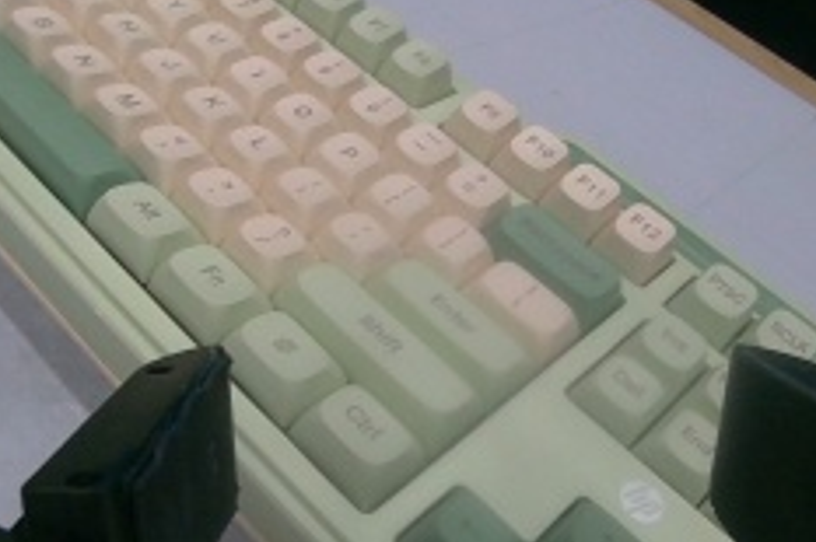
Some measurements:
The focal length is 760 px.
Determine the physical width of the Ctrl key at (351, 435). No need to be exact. ~2 centimetres
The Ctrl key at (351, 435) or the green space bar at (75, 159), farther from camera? the green space bar
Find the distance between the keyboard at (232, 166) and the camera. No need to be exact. ~19 centimetres
